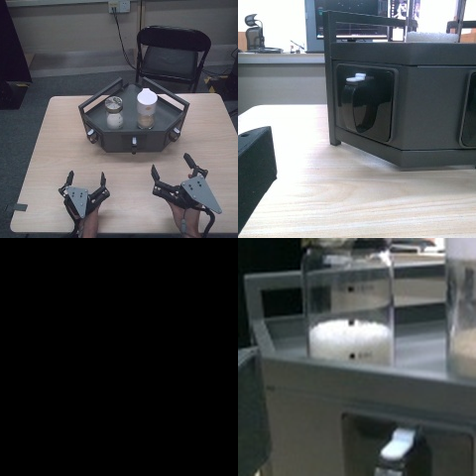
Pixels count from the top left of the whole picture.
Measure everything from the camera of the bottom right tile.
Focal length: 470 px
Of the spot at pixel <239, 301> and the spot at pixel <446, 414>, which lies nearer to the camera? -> The spot at pixel <446, 414>
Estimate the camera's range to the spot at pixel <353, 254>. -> 10.5 inches
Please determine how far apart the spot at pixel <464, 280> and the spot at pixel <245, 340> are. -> 64.9 inches
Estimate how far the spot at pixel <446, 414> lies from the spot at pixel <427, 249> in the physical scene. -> 69.8 inches
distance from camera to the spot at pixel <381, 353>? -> 11.4 inches
